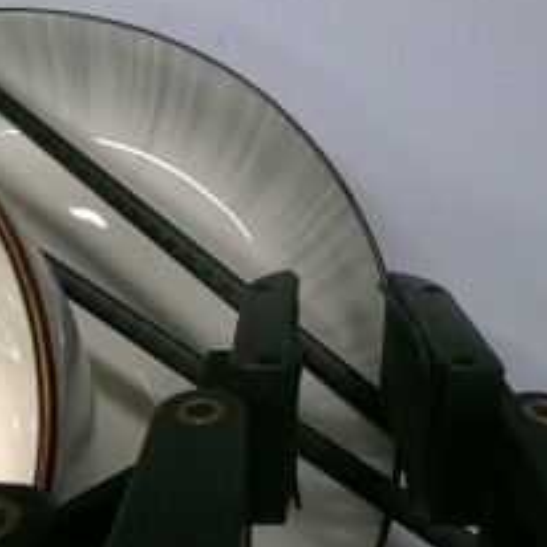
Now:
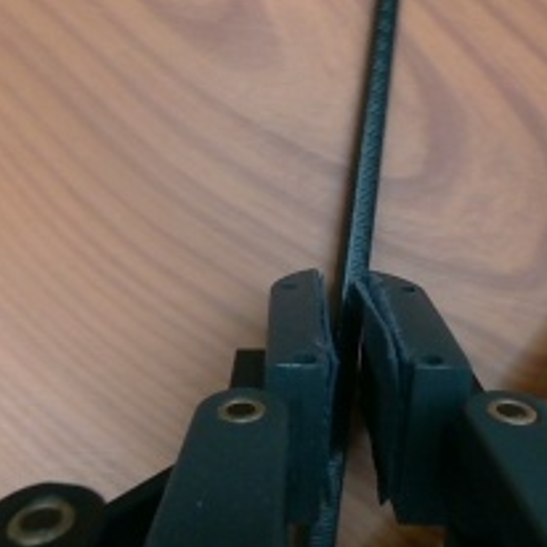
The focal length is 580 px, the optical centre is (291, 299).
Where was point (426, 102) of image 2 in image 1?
out of view
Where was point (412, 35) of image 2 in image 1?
out of view
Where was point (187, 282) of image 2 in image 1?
out of view
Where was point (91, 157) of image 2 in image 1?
out of view
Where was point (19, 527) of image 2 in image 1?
on the gripper
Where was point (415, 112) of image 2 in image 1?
out of view
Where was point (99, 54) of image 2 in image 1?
out of view
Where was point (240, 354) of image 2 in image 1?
on the gripper
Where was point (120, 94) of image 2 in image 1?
out of view
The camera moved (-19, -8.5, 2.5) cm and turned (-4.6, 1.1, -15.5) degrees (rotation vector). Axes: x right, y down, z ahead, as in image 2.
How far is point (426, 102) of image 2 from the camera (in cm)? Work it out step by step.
Same point in image 1: out of view, so can't triangulate
Estimated depth ≈ 12.6 cm
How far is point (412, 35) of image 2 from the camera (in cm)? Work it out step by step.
Same point in image 1: out of view, so can't triangulate
Estimated depth ≈ 12.9 cm
